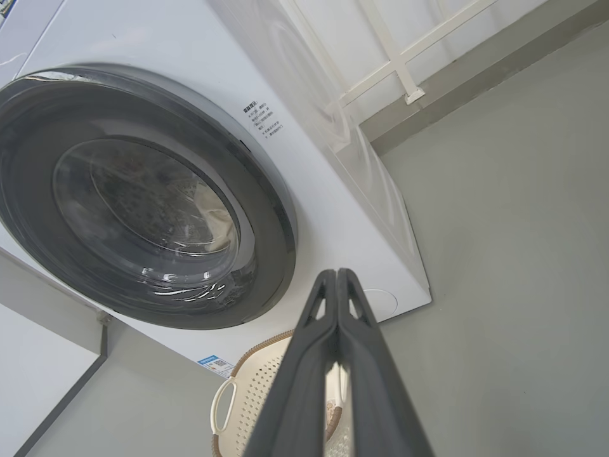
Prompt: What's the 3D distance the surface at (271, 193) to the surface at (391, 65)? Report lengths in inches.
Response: Close to 34.9 in.

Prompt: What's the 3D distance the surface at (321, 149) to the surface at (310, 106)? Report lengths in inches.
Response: Close to 3.4 in.

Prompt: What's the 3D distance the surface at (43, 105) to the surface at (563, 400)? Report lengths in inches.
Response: Close to 27.6 in.

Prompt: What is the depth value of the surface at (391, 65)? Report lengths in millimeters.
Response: Approximately 1030 mm.

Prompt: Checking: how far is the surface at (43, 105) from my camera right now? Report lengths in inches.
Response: About 13.6 in from the camera.

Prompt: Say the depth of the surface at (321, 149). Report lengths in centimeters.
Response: Estimated at 40.3 cm.

